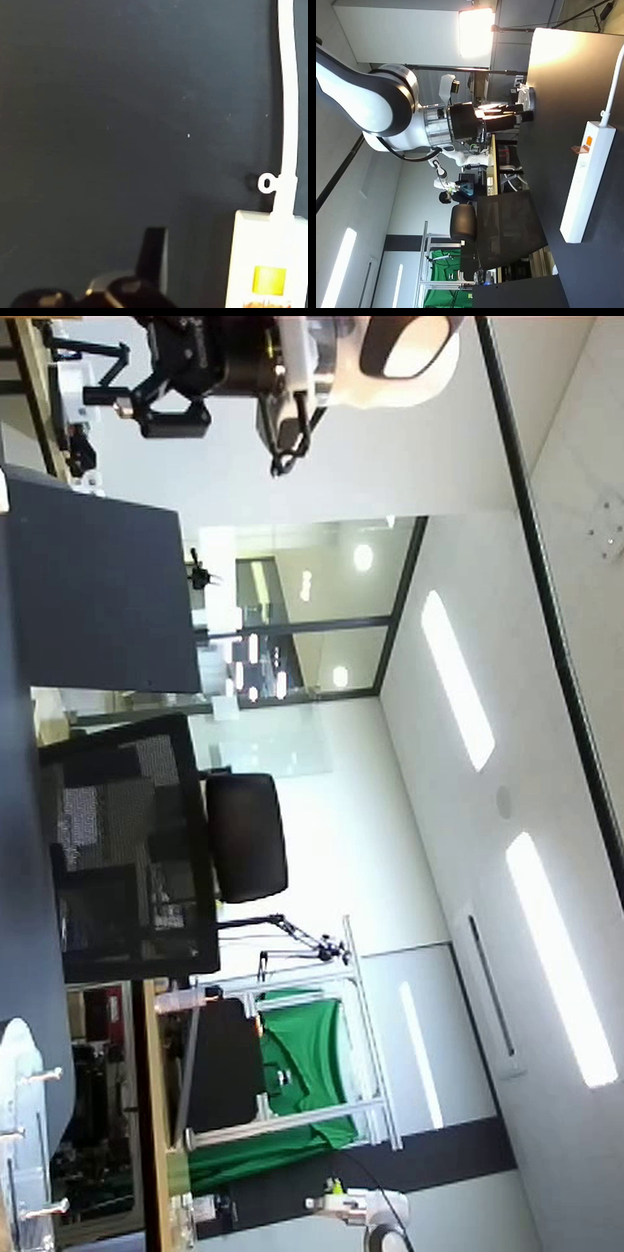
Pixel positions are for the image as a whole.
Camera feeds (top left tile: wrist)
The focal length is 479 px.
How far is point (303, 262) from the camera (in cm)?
31.6
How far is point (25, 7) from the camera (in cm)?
32.7
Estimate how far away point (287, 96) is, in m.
0.328
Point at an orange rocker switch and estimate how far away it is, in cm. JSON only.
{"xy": [268, 280], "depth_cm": 32.0}
